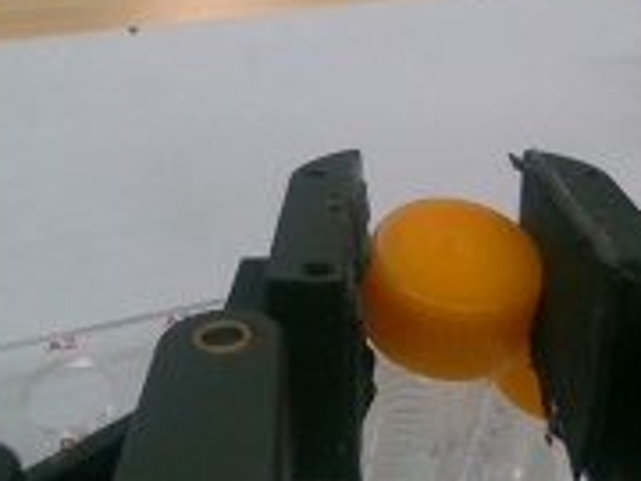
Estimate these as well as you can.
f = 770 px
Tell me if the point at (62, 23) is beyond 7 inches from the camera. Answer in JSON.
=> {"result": true}
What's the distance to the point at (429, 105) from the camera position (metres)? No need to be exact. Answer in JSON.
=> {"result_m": 0.35}
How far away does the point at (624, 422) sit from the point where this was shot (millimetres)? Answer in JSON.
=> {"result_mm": 80}
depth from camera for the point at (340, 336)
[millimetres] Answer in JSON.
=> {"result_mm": 79}
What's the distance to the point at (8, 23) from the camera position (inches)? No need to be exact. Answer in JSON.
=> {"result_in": 16}
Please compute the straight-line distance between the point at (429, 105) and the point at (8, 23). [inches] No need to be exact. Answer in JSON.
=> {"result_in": 9}
